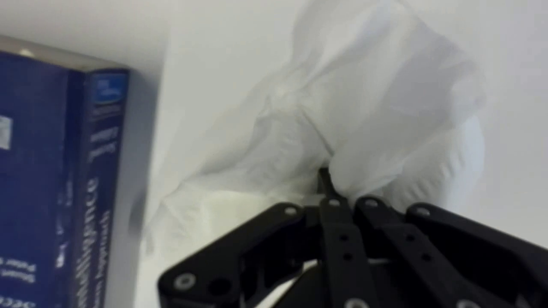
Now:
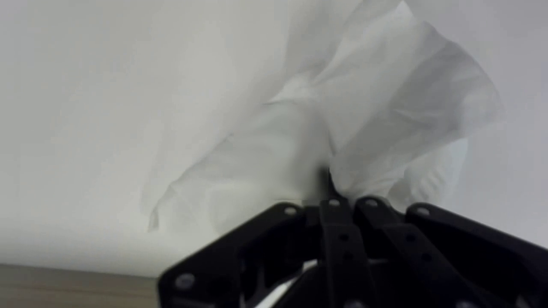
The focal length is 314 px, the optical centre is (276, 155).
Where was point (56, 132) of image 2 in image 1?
out of view
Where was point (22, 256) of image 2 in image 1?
out of view
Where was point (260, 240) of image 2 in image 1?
on the gripper
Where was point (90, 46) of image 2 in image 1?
out of view
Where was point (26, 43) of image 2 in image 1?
out of view
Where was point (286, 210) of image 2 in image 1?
on the gripper
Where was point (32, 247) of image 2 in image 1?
out of view
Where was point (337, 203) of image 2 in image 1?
on the gripper
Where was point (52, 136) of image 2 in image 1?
out of view
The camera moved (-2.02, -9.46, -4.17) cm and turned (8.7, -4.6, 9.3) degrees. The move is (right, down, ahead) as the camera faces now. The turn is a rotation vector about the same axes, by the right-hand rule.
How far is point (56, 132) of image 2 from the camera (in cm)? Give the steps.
In image 1: out of view, so can't triangulate
Depth by eye ≈ 20.6 cm
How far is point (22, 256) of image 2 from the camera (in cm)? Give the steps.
In image 1: out of view, so can't triangulate
Depth by eye ≈ 22.0 cm
